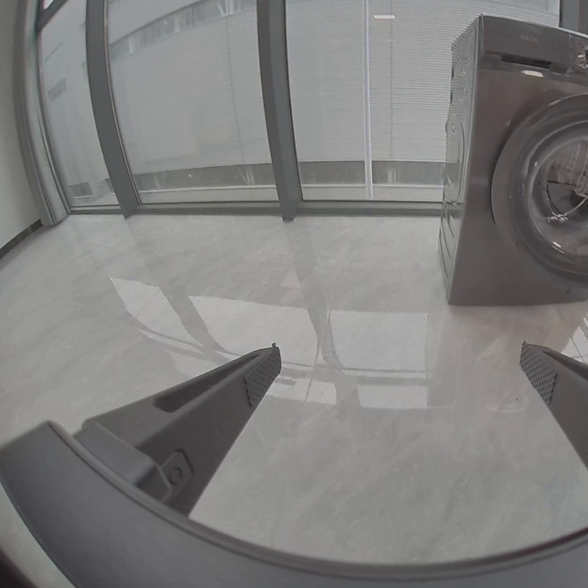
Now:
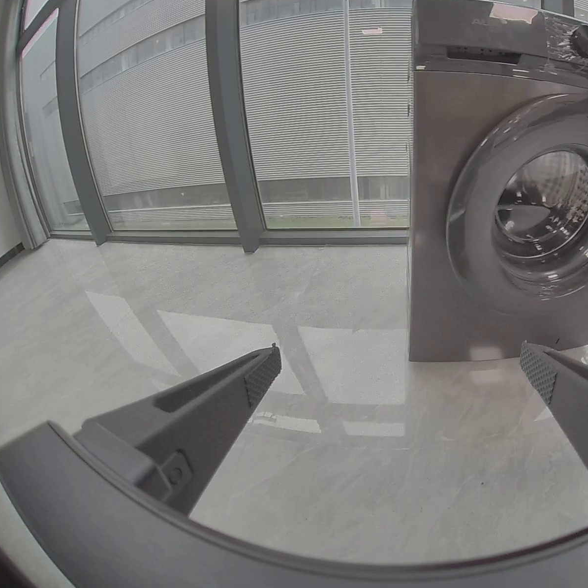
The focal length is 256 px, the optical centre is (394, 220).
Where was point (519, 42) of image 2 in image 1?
[551, 53]
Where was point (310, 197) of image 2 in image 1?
[347, 170]
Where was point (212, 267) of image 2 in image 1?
[253, 233]
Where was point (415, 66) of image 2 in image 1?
[477, 67]
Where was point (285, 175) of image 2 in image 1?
[324, 150]
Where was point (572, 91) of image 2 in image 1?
[585, 90]
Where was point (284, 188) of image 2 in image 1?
[322, 161]
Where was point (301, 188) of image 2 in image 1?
[339, 162]
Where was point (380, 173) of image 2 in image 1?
[412, 151]
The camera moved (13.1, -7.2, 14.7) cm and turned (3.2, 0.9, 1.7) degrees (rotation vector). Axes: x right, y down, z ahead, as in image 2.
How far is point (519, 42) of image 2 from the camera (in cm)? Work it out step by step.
Same point in image 1: (551, 53)
Lens distortion: too large to triangulate
Depth ≈ 32.0 cm
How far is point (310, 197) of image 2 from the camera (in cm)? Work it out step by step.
Same point in image 1: (347, 170)
Lens distortion: small
With the camera's turn undone = (347, 170) rotated by (-3.2, -0.9, -1.7) degrees = (342, 186)
Disparity in x = 342 - 310 = 32 px
Pixels from centre = 342 - 394 = -52 px
Depth = (focal length * move right - pixels from centre * move ahead) / disparity = (256 * 13.1 - (-52) * 14.7) / 32 = (3353.6 - (-764.4)) / 32 = 4118 / 32 = 128.7 cm
